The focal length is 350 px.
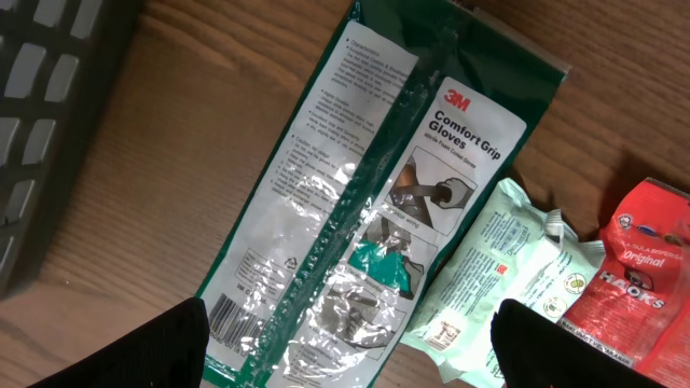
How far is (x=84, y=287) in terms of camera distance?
25.2 centimetres

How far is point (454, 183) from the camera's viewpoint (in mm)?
217

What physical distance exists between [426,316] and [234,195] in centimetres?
15.1

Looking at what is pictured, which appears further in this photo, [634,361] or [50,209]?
[50,209]

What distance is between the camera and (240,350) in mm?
238

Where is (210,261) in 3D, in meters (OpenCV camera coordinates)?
(-0.096, 0.047, 0.246)

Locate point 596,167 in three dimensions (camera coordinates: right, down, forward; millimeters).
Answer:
(163, -18, 227)

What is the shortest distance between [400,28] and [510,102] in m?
0.082

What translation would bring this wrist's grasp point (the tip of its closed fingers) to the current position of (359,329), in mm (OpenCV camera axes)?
(9, 55, 134)

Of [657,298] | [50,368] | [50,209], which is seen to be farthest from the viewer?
[50,368]

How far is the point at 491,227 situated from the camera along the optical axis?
0.213 m

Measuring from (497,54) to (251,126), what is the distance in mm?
163

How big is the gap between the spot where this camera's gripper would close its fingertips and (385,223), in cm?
12.7

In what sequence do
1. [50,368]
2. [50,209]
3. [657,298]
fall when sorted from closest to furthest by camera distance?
[657,298] → [50,209] → [50,368]

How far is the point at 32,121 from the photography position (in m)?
0.183

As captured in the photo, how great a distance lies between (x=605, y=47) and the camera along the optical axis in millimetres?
218

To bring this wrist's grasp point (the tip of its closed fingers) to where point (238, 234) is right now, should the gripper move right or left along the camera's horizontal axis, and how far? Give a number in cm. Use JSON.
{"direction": "left", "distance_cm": 7.2}

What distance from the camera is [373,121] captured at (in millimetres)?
215

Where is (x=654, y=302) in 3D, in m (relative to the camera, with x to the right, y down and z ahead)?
(0.180, 0.063, 0.203)

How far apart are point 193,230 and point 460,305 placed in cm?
18.6

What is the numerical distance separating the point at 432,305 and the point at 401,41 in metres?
0.167

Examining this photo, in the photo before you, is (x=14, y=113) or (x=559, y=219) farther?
(x=559, y=219)

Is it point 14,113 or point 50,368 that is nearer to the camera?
point 14,113

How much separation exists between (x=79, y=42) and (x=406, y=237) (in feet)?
0.697

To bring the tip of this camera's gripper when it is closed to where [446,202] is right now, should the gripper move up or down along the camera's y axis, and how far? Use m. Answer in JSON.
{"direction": "up", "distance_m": 0.029}

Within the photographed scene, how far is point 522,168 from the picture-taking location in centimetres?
22.9

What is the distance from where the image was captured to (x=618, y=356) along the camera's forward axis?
208 mm
